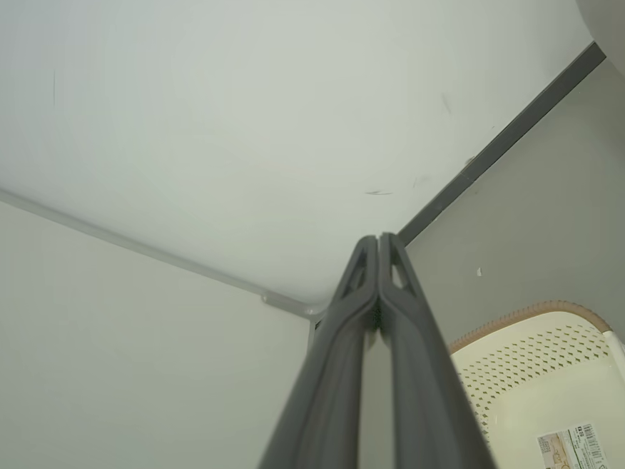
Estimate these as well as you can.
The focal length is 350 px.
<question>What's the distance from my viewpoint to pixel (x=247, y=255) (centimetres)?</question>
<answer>around 100.5 cm</answer>
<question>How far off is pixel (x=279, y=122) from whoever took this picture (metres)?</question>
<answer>around 0.724 m</answer>
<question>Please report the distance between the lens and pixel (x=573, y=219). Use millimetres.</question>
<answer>around 515 mm</answer>
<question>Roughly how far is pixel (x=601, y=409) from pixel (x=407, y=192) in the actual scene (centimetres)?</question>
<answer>around 54.9 cm</answer>
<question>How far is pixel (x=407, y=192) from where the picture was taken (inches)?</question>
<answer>around 32.0 in</answer>
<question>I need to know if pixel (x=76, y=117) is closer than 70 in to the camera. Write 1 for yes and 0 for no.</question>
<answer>1</answer>
